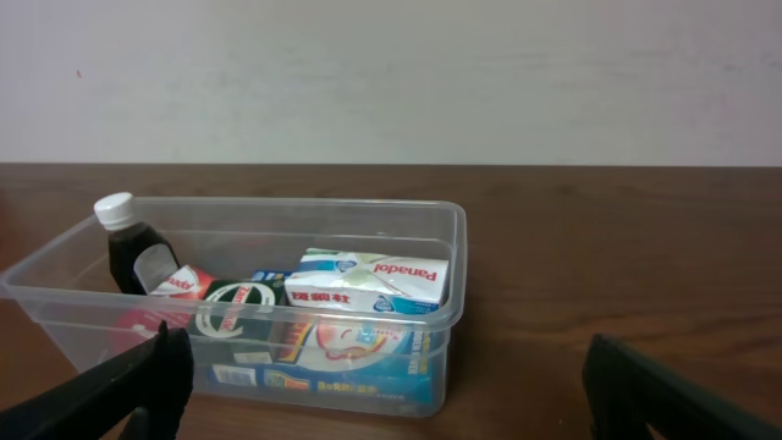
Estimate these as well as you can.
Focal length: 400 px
How far is the container near (x=235, y=236) laterally from where the fingertips are? Answer: left by 14.0 cm
Straight-line distance, gripper fingertips to the dark bottle near (x=142, y=258)? Answer: 32.0 cm
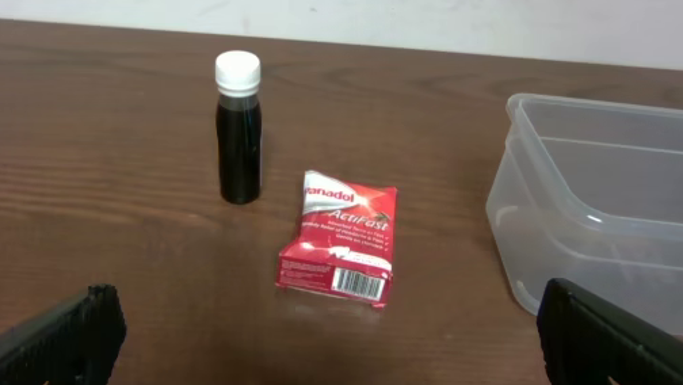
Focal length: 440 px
How far is the white cap near (x=237, y=64) laterally from where the fingertips are? Answer: left by 5.3 cm
Straight-line distance, gripper fingertips to the container near (x=619, y=202)? Answer: 37.8 cm
